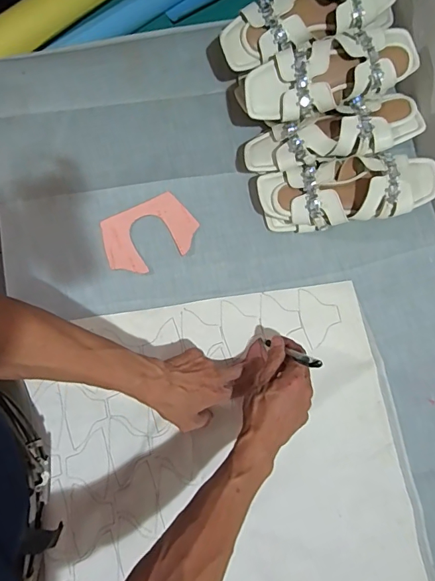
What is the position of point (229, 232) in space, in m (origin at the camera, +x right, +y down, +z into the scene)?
(0.019, -0.095, 0.672)

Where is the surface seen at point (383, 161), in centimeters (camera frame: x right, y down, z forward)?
(23.1, -18.1, 59.1)

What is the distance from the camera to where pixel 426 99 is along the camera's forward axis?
65.8cm

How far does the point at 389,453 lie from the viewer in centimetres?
61.3

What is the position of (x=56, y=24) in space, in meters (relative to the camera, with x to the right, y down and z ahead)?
(-0.329, -0.543, 0.823)

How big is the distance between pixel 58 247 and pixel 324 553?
580 millimetres

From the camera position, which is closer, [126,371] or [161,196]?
[126,371]

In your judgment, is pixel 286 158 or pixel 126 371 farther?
pixel 286 158

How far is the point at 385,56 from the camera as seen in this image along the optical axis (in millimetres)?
596

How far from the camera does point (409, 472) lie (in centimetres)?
61.2

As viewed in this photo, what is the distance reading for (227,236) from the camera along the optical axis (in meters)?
0.671

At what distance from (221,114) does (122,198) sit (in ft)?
0.728

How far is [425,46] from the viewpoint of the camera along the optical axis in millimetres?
644

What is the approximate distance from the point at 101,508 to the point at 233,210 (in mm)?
479

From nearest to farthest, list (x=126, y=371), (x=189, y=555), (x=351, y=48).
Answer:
(x=189, y=555) < (x=126, y=371) < (x=351, y=48)

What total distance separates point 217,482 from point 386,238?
45.0 centimetres

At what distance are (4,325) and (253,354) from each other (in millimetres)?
380

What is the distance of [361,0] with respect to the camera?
23.29 inches

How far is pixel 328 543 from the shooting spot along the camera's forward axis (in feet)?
1.963

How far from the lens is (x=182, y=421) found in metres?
0.546

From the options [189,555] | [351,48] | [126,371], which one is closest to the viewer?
[189,555]

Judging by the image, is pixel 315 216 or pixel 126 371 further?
pixel 315 216

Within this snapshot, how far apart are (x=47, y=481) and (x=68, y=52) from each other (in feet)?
2.215
